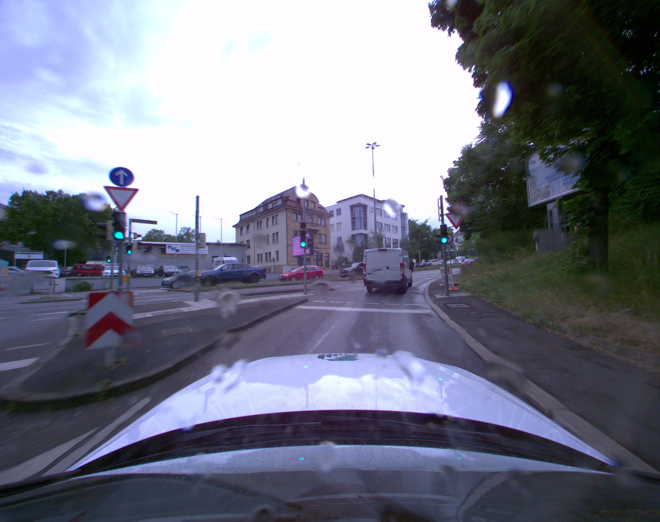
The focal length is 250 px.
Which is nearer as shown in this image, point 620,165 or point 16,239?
point 620,165

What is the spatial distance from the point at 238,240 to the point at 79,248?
1371 inches

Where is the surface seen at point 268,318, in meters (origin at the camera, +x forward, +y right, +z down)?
(6.56, -1.75, 1.54)

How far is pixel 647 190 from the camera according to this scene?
8441 mm

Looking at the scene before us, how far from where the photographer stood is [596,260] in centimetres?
605

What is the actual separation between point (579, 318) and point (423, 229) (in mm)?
76201

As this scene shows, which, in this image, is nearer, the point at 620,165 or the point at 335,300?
the point at 620,165

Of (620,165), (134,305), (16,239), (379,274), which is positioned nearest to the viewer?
(134,305)

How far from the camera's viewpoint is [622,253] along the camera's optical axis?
6.68 metres

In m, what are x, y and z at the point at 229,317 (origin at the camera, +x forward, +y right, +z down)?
(6.25, -2.65, 1.45)

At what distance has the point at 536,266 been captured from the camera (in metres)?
9.78

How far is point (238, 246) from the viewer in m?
51.7

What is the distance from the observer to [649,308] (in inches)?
160

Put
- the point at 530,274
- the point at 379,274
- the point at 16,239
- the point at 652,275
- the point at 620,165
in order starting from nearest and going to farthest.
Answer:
1. the point at 652,275
2. the point at 620,165
3. the point at 530,274
4. the point at 379,274
5. the point at 16,239

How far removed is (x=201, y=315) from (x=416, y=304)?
6784mm

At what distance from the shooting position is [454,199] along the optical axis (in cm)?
2183

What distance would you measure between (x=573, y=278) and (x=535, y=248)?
953 centimetres

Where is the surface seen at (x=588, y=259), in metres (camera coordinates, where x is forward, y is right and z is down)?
(6.22, 6.40, 0.00)

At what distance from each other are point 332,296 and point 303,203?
15.5ft

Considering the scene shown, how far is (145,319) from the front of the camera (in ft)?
11.8

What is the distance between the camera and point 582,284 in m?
5.43

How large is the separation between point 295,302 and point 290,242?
33.8 m

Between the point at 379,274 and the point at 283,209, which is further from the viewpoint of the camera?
the point at 283,209
